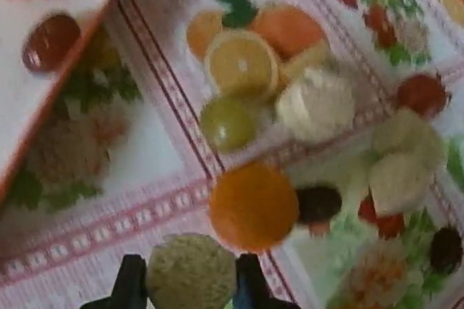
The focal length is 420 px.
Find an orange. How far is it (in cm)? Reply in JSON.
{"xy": [253, 200], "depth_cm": 15.3}
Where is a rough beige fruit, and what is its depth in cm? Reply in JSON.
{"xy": [192, 272], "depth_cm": 10.9}
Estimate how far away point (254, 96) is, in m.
0.207
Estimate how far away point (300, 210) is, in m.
0.172
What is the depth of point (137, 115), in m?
0.187
